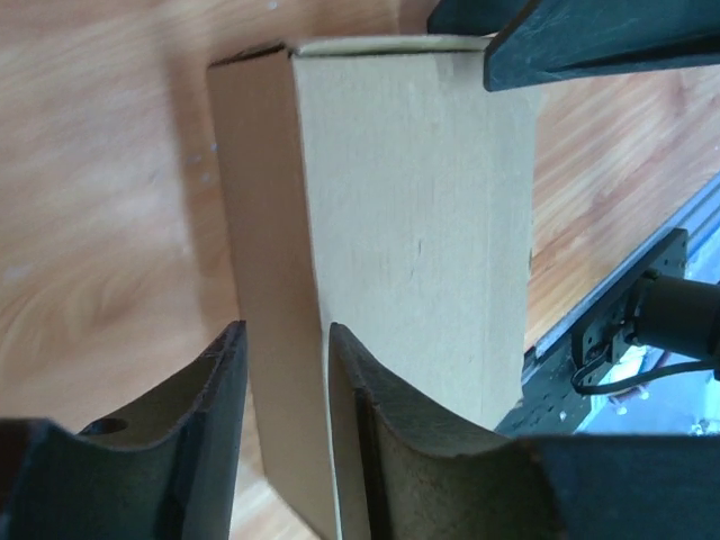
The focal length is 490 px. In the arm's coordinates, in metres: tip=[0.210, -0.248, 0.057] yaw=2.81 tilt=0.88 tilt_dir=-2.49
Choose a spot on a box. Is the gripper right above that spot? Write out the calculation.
Box: at (376, 154)
Going straight down, the gripper lands at: (217, 298)
Offset right in the image ≈ 0.032 m
Offset up in the image ≈ 0.053 m
Image right, in the arm's axes = (cos(yaw), sin(yaw)) = (cos(2.81), sin(2.81)) = (-0.946, 0.326)
Image up, in the arm's axes = (-sin(yaw), cos(yaw)) = (-0.326, -0.946)
Move = offset right · image right + offset up · image up = 0.032 · (-0.946, 0.326) + 0.053 · (-0.326, -0.946) = (-0.048, -0.040) m
Goal = tip + move = (0.210, -0.248) + (-0.048, -0.040) = (0.162, -0.288) m
Distance to move = √((-0.048)² + (-0.040)²) = 0.062 m
Lined up (within 0.02 m)? 0.062 ≥ 0.02, so no
